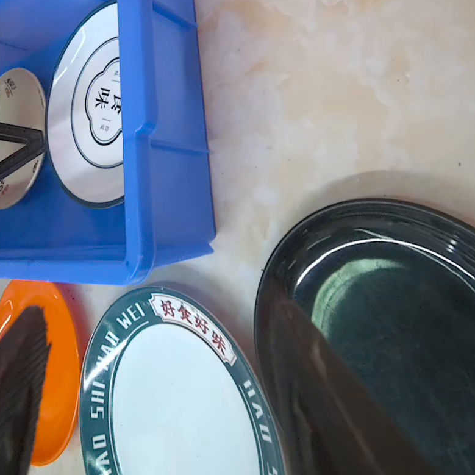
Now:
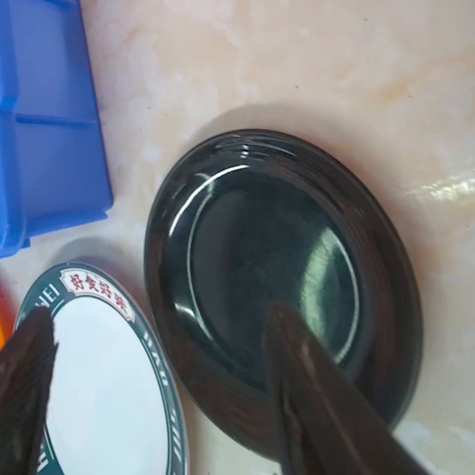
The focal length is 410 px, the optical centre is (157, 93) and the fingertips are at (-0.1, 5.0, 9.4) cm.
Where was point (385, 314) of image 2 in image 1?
out of view
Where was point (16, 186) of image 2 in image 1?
[148, 215]
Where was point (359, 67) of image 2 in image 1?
out of view
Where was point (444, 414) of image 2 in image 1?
out of view
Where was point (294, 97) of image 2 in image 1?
[455, 175]
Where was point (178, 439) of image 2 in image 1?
out of view
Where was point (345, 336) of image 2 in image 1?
out of view
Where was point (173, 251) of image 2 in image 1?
[295, 306]
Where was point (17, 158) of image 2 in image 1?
[150, 185]
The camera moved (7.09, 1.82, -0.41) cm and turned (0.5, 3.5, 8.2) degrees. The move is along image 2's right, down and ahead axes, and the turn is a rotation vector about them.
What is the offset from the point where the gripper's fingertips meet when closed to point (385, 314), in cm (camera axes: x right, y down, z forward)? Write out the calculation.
Same point in image 1: out of view, so can't triangulate
Estimated depth ≈ 17.6 cm
Right of the camera ≈ 9.8 cm
Down from the camera ≈ 8.9 cm
Offset = (right, down, depth) − fingertips = (9.8, 8.9, 17.6) − (-0.1, 5.0, 9.4) = (9.9, 3.9, 8.2) cm
Between the fingers? no
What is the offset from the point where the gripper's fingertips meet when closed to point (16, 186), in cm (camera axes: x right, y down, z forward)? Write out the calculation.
Same point in image 1: (148, 215)
Lens distortion: small
Corrected for the turn = (148, 215) rotated by (-0.5, -3.5, -8.2) degrees = (141, 221)
Shift in x = 141 − 16 = 125 px
Pixels from centre = 141 − 157 = -16 px
Depth = (focal length × move right − pixels from centre × move ahead) / shift = (410 × 7.09 − (-16) × (-0.41)) / 125 = (2906.9 − 6.56) / 125 = 2900.34 / 125 = 23.2 cm
Right of the camera ≈ -8.0 cm
Down from the camera ≈ 4.9 cm
Offset = (right, down, depth) − fingertips = (-8.0, 4.9, 23.2) − (-0.1, 5.0, 9.4) = (-7.9, -0.1, 13.8) cm
Between the fingers? no
